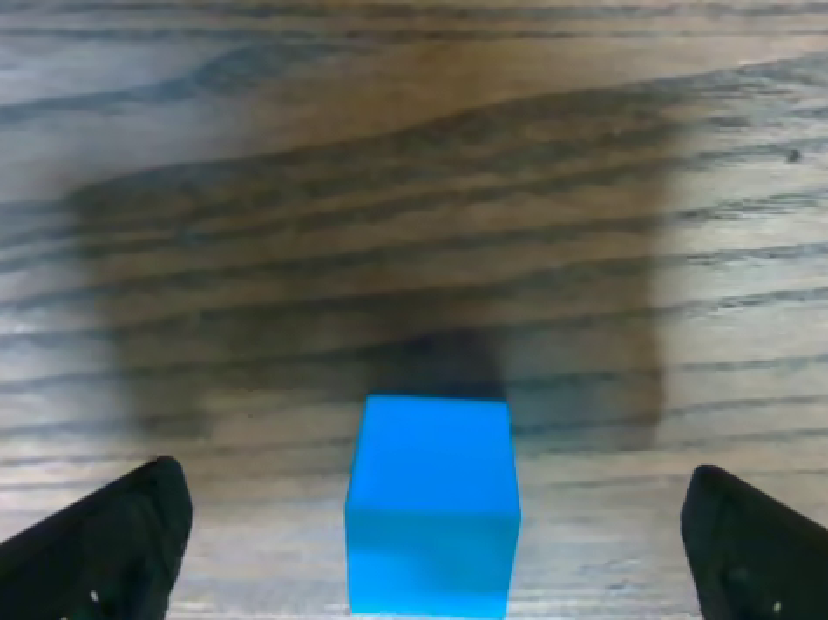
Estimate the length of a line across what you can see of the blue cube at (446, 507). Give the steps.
Physical size: about 2.5 cm
Opposite edges: (347, 502), (520, 511)
Size in pixels = sqrt((520 - 347)^2 + (511 - 502)^2) = 173 px
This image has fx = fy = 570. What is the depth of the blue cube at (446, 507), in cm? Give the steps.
Distance = focal length * physical size / size in pixels = 570 * 2.5 / 173 = 8.2 cm
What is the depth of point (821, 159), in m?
0.08
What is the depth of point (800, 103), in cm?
7.9
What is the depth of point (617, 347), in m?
0.10
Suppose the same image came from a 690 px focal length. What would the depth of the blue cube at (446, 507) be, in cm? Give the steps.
Distance = focal length * physical size / size in pixels = 690 * 2.5 / 173 = 10.0 cm
